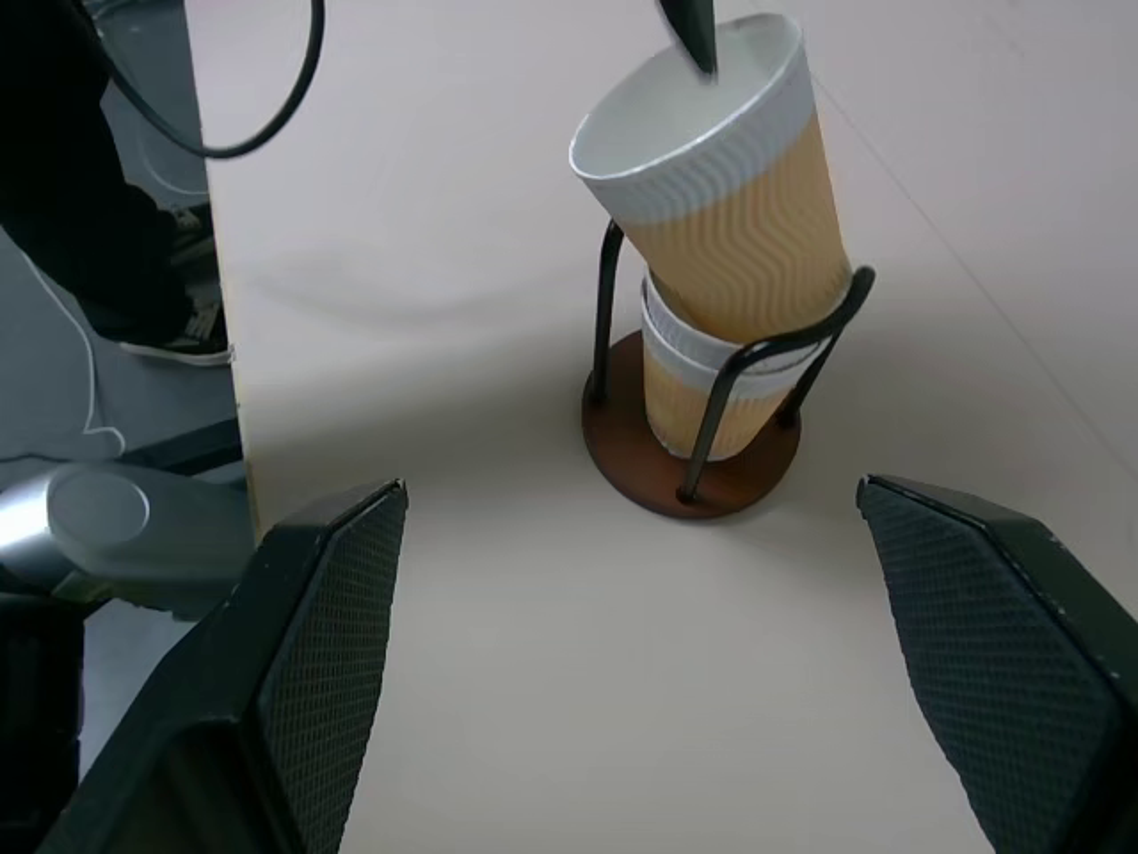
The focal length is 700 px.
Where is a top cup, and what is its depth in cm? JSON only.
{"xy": [708, 173], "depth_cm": 18.1}
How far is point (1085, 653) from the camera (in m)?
0.061
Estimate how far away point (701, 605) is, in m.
0.303
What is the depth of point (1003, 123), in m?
0.433
